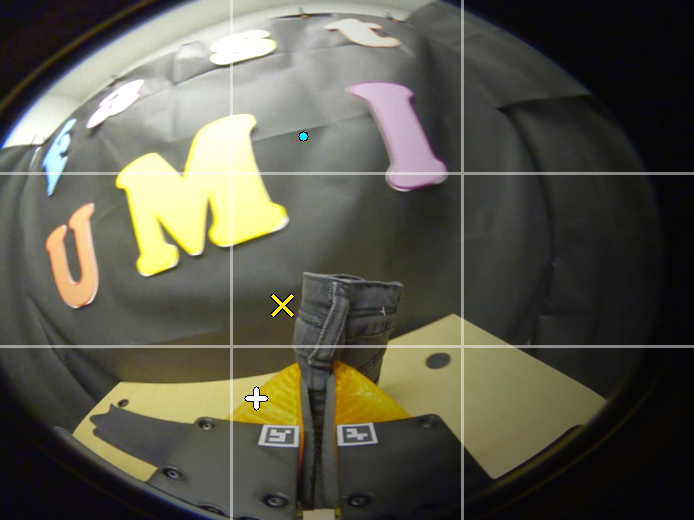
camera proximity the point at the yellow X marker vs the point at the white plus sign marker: the point at the white plus sign marker
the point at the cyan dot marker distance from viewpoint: 39.5 cm
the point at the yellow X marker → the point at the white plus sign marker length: 35.5 cm
